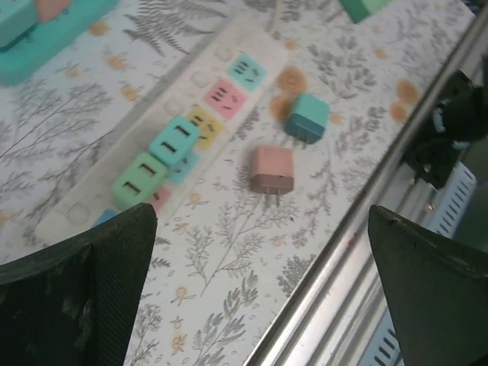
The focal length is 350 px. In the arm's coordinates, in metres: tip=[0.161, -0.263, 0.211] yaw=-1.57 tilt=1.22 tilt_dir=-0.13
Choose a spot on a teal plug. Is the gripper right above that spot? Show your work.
Teal plug: pixel (174, 141)
Where the gripper would land: (187, 250)
Error right in the image ≈ -0.029 m
Error up in the image ≈ 0.077 m
Image right, in the arm's axes = (cos(yaw), sin(yaw)) = (cos(-1.57), sin(-1.57)) = (0.001, -1.000)
Image up, in the arm's axes = (-sin(yaw), cos(yaw)) = (1.000, 0.001)
Move = error right × image right + error up × image up = -0.029 × (0.001, -1.000) + 0.077 × (1.000, 0.001) = (0.077, 0.029) m
Goal = tip + move = (0.161, -0.263) + (0.077, 0.029) = (0.238, -0.234) m
Length of the move = √(0.077² + 0.029²) = 0.082 m
Lined up (within 0.02 m)? 0.082 ≥ 0.02, so no
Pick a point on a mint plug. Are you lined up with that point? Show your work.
Mint plug: pixel (139, 182)
Where the gripper would land: (187, 250)
Error right in the image ≈ -0.051 m
Error up in the image ≈ 0.041 m
Image right, in the arm's axes = (cos(yaw), sin(yaw)) = (cos(-1.57), sin(-1.57)) = (0.001, -1.000)
Image up, in the arm's axes = (-sin(yaw), cos(yaw)) = (1.000, 0.001)
Move = error right × image right + error up × image up = -0.051 × (0.001, -1.000) + 0.041 × (1.000, 0.001) = (0.041, 0.051) m
Goal = tip + move = (0.161, -0.263) + (0.041, 0.051) = (0.202, -0.212) m
Length of the move = √(0.041² + 0.051²) = 0.065 m
Lined up (within 0.02 m)? 0.065 ≥ 0.02, so no
